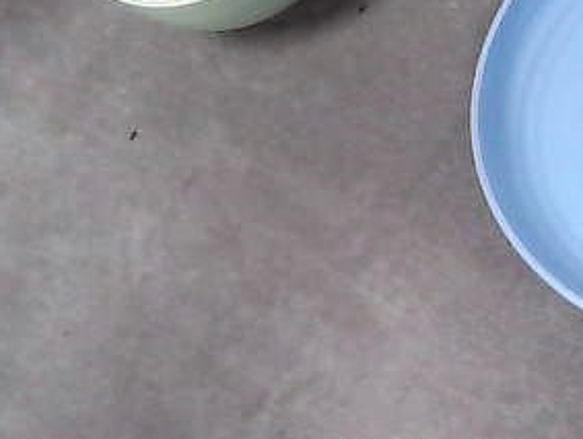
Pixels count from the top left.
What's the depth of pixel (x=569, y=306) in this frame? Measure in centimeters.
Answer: 33.2 centimeters
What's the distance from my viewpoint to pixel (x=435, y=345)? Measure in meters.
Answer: 0.347 meters
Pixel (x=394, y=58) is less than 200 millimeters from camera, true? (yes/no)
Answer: no
